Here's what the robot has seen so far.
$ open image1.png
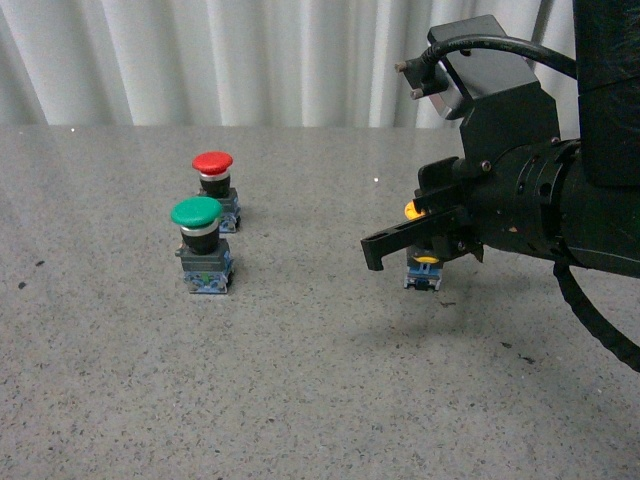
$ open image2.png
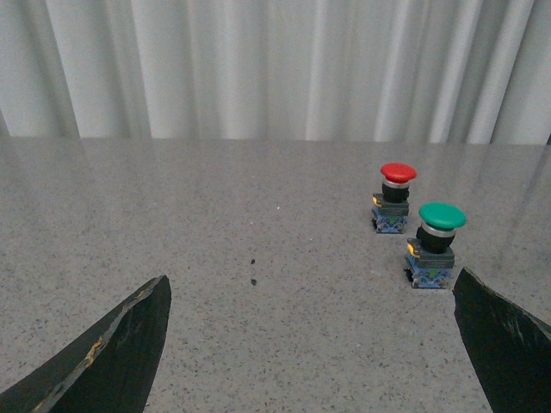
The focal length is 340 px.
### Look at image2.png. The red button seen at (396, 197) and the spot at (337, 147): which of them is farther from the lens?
The spot at (337, 147)

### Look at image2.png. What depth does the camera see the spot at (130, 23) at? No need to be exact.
62 centimeters

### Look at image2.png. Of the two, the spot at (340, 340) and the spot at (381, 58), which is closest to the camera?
The spot at (340, 340)

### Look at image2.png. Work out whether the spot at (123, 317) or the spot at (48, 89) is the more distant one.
The spot at (48, 89)

